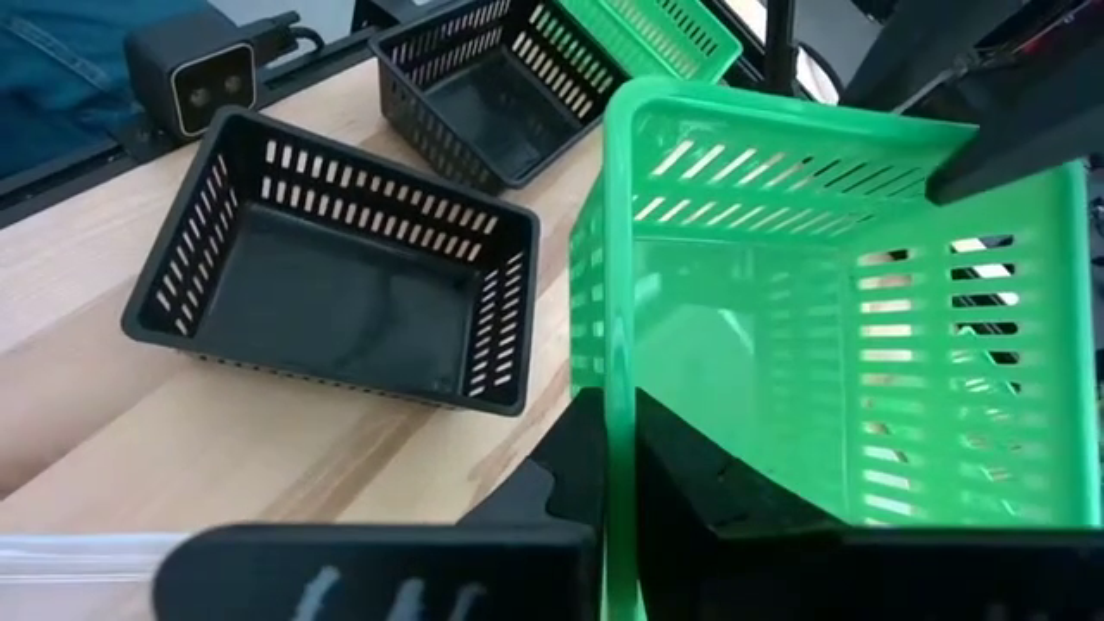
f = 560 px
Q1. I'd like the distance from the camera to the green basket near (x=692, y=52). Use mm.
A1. 469 millimetres

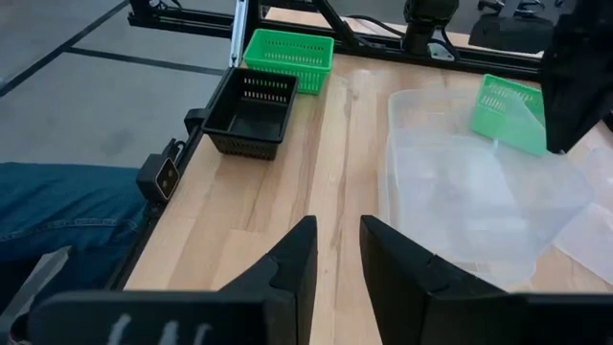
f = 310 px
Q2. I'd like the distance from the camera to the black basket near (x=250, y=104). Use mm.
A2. 530 millimetres

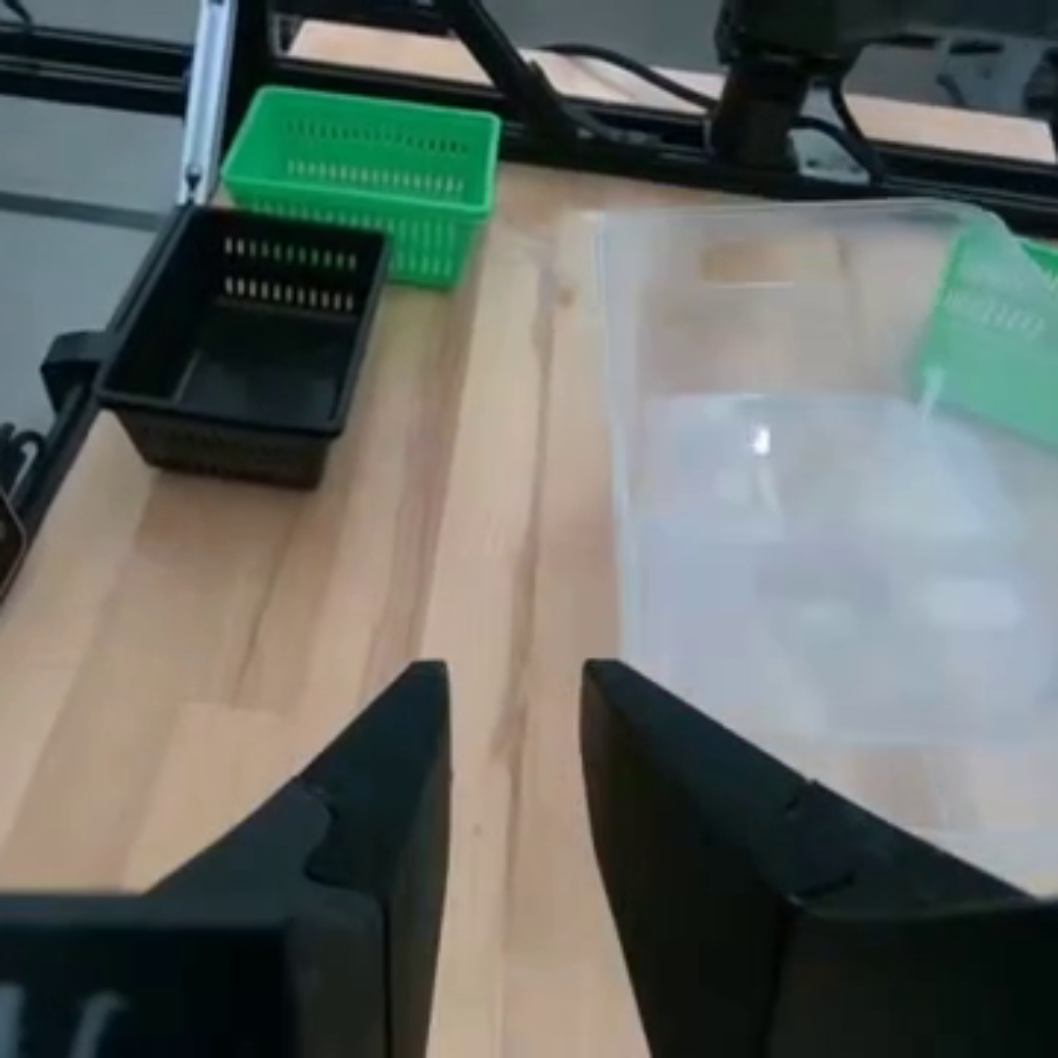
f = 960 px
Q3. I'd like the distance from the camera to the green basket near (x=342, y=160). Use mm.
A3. 597 millimetres

